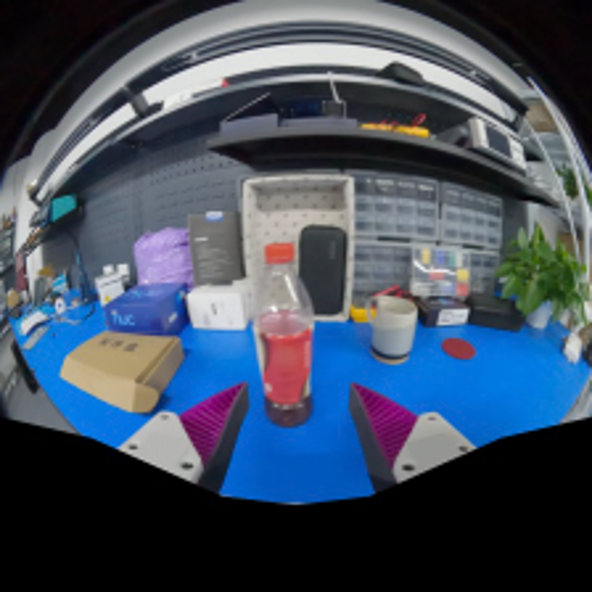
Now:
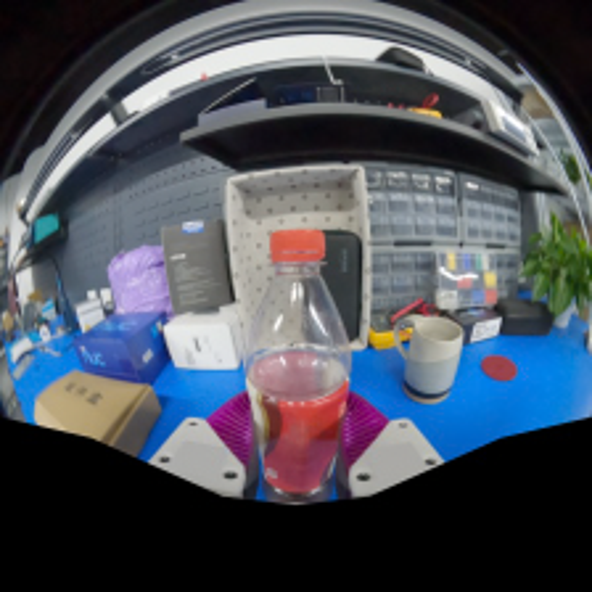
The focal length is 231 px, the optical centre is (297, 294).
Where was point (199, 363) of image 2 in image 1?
[214, 324]
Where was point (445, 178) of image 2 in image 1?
[428, 186]
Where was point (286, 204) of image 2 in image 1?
[291, 202]
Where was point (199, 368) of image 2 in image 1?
[213, 328]
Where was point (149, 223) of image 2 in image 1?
[169, 207]
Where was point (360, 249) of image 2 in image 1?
[345, 242]
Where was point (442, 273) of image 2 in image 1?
[416, 266]
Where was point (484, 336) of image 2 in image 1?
[451, 323]
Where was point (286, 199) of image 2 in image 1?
[291, 198]
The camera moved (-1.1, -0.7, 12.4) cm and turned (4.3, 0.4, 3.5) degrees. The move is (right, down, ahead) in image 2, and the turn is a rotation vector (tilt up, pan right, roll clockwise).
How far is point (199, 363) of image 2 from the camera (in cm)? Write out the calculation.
Match in image 1: (214, 324)
Lens distortion: too large to triangulate
Depth ≈ 41.1 cm
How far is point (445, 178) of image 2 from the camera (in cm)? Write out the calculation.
Match in image 1: (428, 186)
Lens distortion: too large to triangulate
Depth ≈ 40.5 cm
